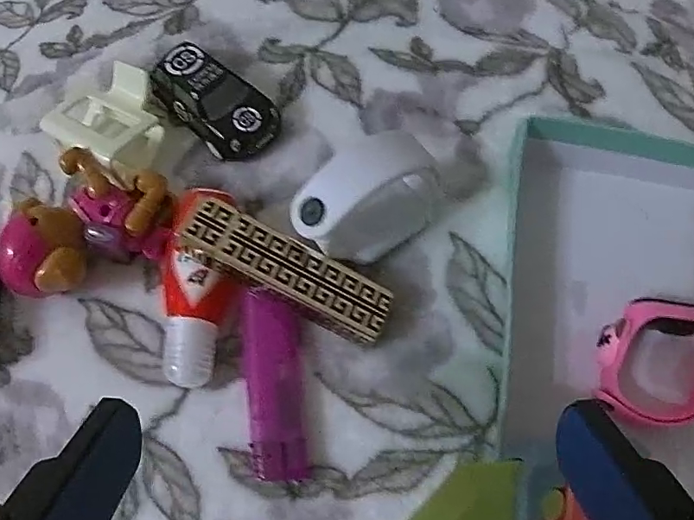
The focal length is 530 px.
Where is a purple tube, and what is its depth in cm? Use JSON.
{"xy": [274, 387], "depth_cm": 18.6}
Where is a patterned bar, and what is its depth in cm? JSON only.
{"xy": [288, 273], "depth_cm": 18.6}
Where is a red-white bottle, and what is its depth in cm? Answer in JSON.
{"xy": [190, 321], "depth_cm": 18.8}
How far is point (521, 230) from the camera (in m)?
0.212
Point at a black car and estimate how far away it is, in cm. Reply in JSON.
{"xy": [218, 98], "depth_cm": 22.1}
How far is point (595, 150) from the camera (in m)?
0.210
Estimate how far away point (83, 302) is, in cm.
20.9
